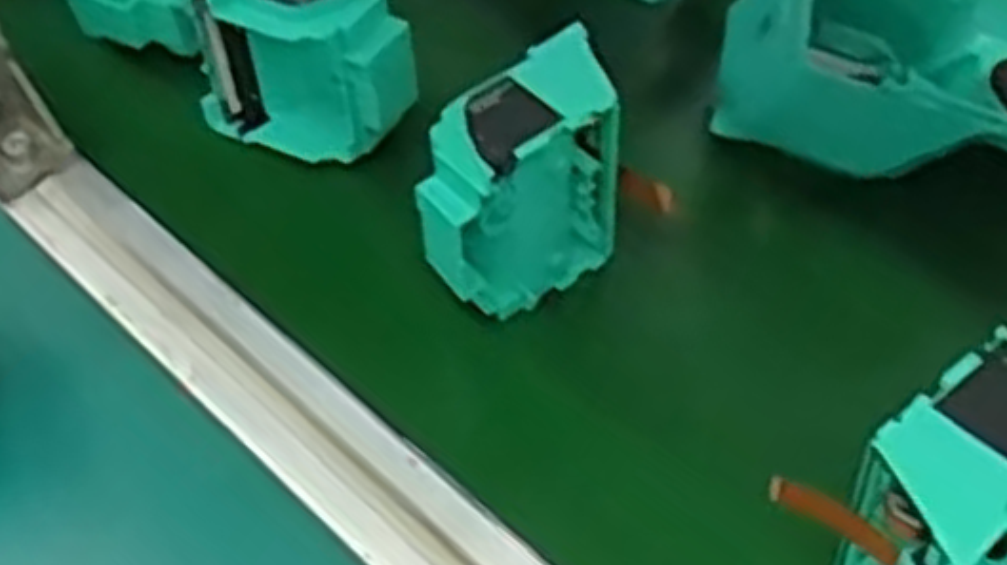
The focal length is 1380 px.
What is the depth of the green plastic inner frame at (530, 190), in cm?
46.8
